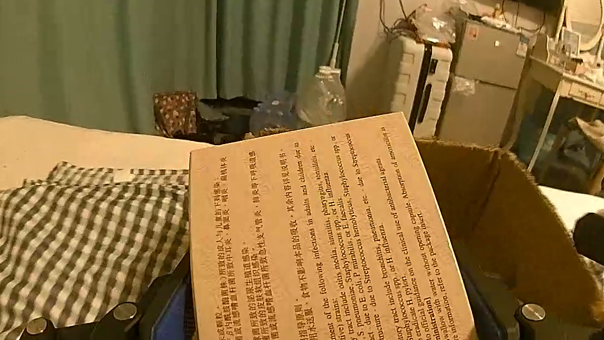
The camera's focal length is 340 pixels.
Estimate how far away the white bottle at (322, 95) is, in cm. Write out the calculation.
Actual size ≈ 22.4 cm
Edge pixels: (298, 95), (344, 95)
Size in the image = 344 - 298 = 46 px
Distance = focal length × actual size / size in the image = 340 × 22.4 / 46 = 165.6 cm
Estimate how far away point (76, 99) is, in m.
0.89
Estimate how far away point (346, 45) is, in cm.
196.2
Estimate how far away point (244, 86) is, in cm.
216.1
